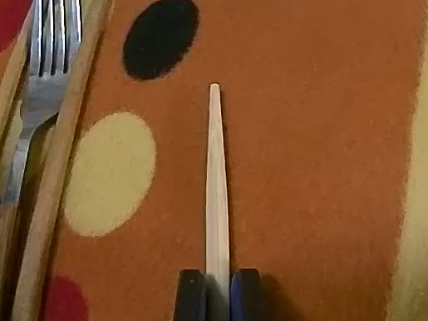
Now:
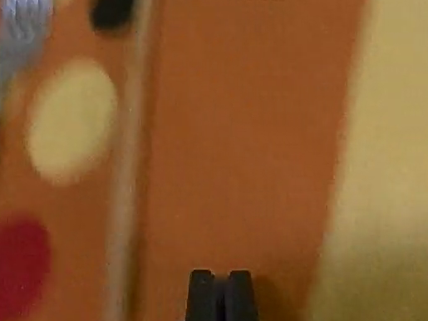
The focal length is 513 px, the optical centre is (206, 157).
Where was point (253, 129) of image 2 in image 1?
[309, 171]
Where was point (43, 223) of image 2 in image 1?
[86, 274]
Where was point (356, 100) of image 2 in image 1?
[417, 137]
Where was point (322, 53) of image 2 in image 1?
[378, 87]
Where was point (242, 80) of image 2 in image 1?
[295, 118]
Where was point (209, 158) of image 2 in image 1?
[264, 204]
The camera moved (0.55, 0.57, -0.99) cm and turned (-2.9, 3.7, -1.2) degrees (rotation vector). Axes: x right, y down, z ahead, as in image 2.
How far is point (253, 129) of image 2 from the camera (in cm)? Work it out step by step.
Match in image 1: (309, 171)
Lens distortion: small
With the camera's turn undone = (309, 171) rotated by (2.9, -3.7, 1.2) degrees = (275, 147)
Parallax in x = 275 − 253 = 22 px
Pixels from centre = 275 − 206 = 69 px
Depth = (focal length × move right − pixels from centre × move ahead) ÷ parallax = (513 × 0.55 − 69 × (-0.99)) ÷ 22 = (282.15 − (-68.31)) ÷ 22 = 350.46 ÷ 22 = 15.9 cm
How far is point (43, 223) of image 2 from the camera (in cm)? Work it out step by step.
Match in image 1: (86, 274)
Lens distortion: too large to triangulate
Estimated depth ≈ 15.2 cm
